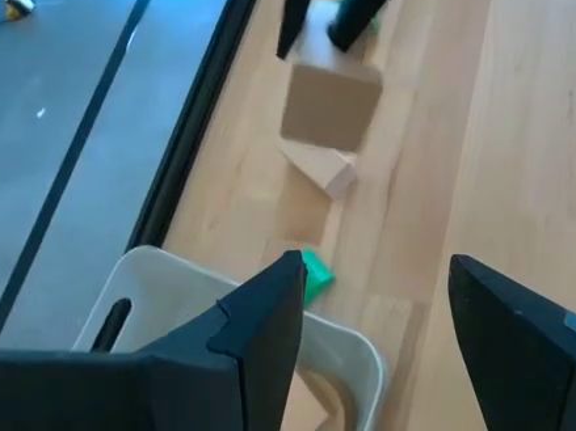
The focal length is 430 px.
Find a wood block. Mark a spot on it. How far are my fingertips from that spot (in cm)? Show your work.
Where the fingertips would meet: pixel (379, 274), depth ≈ 11.0 cm
Wood block: pixel (333, 92), depth ≈ 14.3 cm
Ahead = object depth - fingertip depth = 14.3 - 11.0 = 3.3 cm
Right of the fingertips ≈ -1.2 cm
Down from the fingertips ≈ -5.5 cm
Total distance = √(ahead² + right² + down²) = √(3.3² + (-1.2)² + (-5.5)²) = 6.5 cm
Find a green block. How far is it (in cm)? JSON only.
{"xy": [319, 274], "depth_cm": 32.1}
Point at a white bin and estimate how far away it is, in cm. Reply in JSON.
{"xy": [171, 288], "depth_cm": 33.2}
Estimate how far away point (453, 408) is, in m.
0.277
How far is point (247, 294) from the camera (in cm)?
7.9
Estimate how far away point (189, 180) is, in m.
0.402
